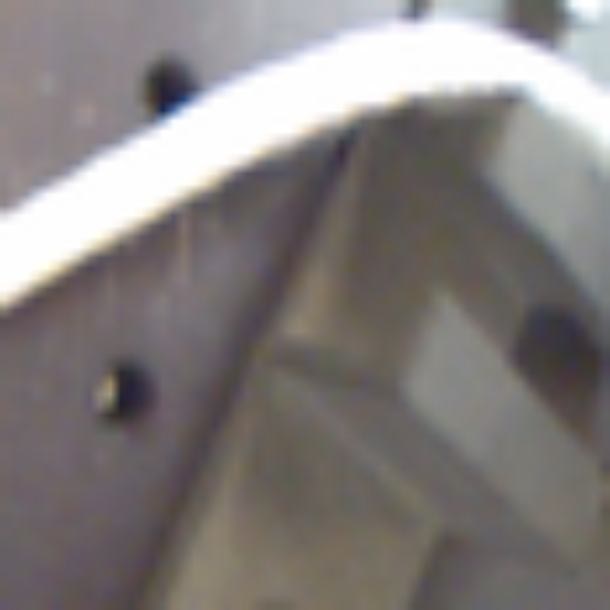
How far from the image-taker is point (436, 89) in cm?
11.6

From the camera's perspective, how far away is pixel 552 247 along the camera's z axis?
0.107 metres

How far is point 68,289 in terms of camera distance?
0.361 ft

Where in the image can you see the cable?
(215, 173)

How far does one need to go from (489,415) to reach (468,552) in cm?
3.8

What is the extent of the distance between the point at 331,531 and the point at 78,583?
0.029m

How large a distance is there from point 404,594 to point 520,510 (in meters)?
0.027

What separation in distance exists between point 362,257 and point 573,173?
0.026m

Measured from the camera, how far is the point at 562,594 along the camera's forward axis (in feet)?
0.481

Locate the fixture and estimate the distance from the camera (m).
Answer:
[383, 489], 0.127 m

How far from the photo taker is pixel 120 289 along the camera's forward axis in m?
0.113

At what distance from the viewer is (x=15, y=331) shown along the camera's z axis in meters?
0.107

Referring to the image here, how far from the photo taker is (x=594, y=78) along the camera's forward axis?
0.141 m

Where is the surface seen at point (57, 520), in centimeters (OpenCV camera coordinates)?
(-2.5, 1.6, 11.0)

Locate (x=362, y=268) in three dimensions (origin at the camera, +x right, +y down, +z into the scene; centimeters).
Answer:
(0.6, -0.3, 12.3)

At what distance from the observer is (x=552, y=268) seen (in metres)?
0.111
